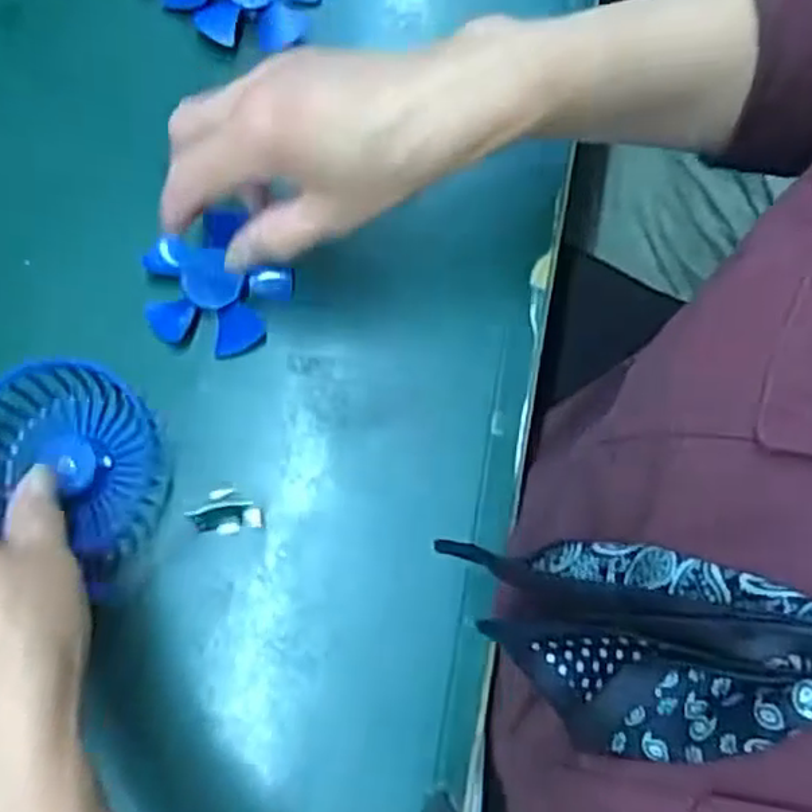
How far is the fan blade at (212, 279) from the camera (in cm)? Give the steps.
Endpoints: (225, 209), (225, 359)
Actual size ≈ 7.3 cm
Apparent size = 359 − 209 = 150 px
Focal length ≈ 840 px
Distance = focal length × actual size ÷ apparent size = 840 × 7.3 ÷ 150 = 40.9 cm
